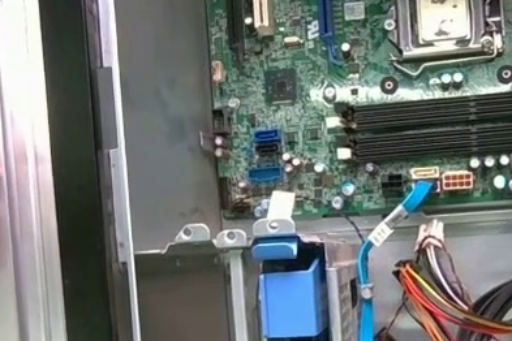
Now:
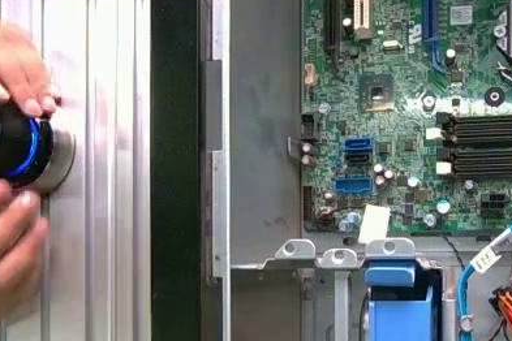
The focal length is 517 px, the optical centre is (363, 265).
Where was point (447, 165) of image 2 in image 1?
[347, 151]
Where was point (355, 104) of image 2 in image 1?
[262, 98]
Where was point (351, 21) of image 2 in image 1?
[251, 19]
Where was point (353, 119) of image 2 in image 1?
[262, 111]
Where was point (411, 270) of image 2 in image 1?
[292, 244]
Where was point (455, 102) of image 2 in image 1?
[354, 91]
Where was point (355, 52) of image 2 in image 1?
[258, 49]
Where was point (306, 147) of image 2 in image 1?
[219, 140]
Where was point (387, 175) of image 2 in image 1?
[295, 162]
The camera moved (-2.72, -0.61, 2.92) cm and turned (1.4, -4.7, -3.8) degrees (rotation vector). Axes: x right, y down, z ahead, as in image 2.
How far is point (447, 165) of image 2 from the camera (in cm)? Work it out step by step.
Match in image 1: (347, 151)
Lens distortion: small
Corrected for the turn = (347, 151) rotated by (-1.4, 4.7, 3.8) degrees = (397, 165)
Disparity in x = 397 - 447 = -50 px
Pixels from centre = 397 - 363 = 34 px
Depth = (focal length * move right - pixels from centre * move ahead) / disparity = (517 * (-2.72) - 34 * 2.92) / (-50) = (-1406.24 - 99.28) / (-50) = -1505.52 / (-50) = 30.1 cm
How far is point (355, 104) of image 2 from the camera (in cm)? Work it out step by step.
Match in image 1: (262, 98)
Lens distortion: small
Corrected for the turn = (262, 98) rotated by (-1.4, 4.7, 3.8) degrees = (317, 109)
Disparity in x = 317 - 355 = -38 px
Pixels from centre = 317 - 363 = -46 px
Depth = (focal length * move right - pixels from centre * move ahead) / disparity = (517 * (-2.72) - (-46) * 2.92) / (-38) = (-1406.24 - (-134.32)) / (-38) = -1271.92 / (-38) = 33.5 cm
